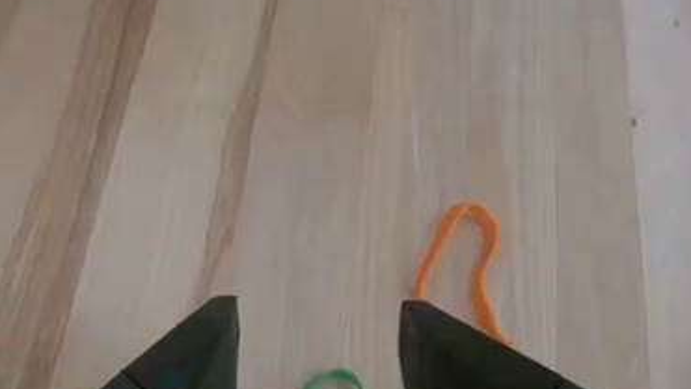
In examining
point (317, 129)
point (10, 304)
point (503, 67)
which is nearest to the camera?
point (10, 304)

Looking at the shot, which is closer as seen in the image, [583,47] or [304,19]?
[304,19]

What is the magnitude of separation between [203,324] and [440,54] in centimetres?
21.8

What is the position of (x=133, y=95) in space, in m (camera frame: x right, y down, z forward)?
(-0.077, -0.036, 0.212)

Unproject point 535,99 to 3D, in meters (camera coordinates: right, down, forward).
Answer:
(0.087, -0.044, 0.296)

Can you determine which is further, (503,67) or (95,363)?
(503,67)

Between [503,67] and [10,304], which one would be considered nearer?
[10,304]

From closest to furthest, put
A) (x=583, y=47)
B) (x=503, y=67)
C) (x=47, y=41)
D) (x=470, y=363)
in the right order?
(x=470, y=363) < (x=47, y=41) < (x=503, y=67) < (x=583, y=47)

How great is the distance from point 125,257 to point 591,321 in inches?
7.55

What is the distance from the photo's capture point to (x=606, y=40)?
33.3 centimetres

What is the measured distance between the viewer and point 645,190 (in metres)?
0.306

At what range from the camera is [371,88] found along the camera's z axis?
0.258 meters

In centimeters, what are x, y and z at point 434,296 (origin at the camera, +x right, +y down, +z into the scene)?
(3.3, 3.9, 23.6)

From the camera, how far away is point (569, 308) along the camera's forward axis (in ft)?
0.860

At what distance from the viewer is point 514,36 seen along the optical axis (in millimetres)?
305

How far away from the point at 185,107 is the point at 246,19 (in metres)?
0.050

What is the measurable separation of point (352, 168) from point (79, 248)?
10.8 centimetres

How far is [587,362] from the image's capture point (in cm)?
25.7

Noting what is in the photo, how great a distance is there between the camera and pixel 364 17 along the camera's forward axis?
0.270 metres

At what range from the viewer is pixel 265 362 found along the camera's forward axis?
20.0 cm

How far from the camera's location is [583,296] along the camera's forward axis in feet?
0.877

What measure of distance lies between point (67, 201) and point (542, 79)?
224mm

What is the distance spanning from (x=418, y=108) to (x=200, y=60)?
95 millimetres
